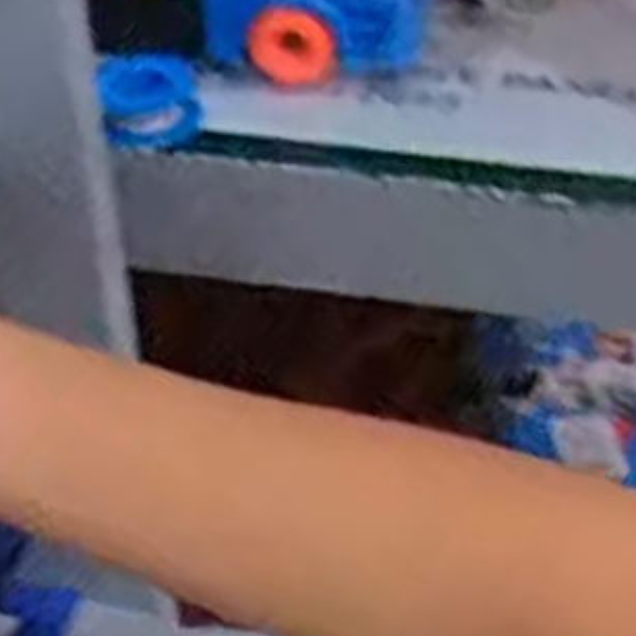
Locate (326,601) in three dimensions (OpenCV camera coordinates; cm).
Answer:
(0.2, 6.8, 36.1)

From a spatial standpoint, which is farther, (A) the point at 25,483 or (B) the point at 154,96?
(B) the point at 154,96

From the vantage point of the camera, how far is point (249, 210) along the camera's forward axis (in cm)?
63.0

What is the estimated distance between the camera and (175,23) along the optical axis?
677 millimetres

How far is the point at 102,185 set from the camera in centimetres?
52.5

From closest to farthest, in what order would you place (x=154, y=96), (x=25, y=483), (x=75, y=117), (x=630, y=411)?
(x=25, y=483)
(x=75, y=117)
(x=154, y=96)
(x=630, y=411)

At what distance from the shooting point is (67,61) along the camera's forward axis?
493mm

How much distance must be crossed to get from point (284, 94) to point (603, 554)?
37.5 cm

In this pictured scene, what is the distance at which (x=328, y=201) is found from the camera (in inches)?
24.37

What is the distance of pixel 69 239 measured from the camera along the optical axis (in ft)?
1.78

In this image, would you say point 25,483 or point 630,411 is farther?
point 630,411

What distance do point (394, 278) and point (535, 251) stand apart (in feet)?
0.21

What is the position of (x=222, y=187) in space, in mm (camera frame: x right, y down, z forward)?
(-39, -55, 627)

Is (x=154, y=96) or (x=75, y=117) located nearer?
(x=75, y=117)

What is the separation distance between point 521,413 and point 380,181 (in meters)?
0.48

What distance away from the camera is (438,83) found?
64.9 cm

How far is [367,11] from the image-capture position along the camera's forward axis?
638mm

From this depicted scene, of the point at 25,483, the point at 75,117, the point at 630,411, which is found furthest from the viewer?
the point at 630,411

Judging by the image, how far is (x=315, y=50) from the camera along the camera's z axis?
2.144 feet

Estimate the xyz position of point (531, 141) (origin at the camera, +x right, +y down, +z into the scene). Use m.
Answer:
(0.092, -0.076, 0.639)

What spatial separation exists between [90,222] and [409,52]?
0.18 m

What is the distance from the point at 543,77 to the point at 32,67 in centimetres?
25.0

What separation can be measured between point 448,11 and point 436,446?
383 millimetres
